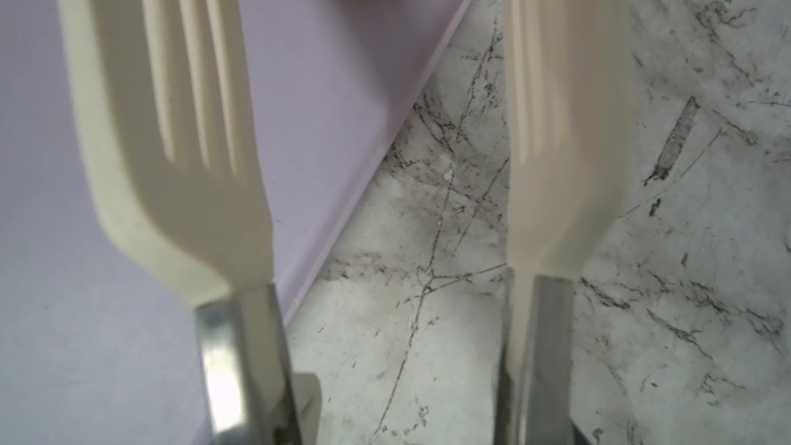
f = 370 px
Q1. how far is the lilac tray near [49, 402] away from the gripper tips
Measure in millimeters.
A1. 131 millimeters

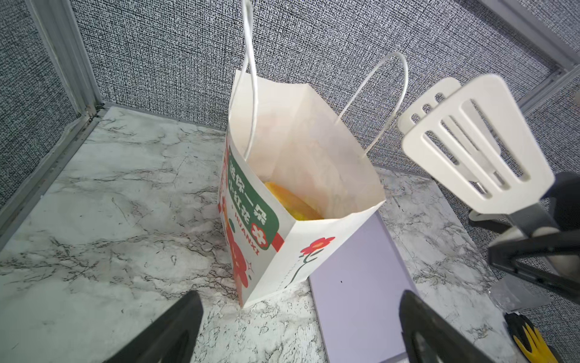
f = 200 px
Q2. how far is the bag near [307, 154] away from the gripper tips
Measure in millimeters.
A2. 255 millimeters

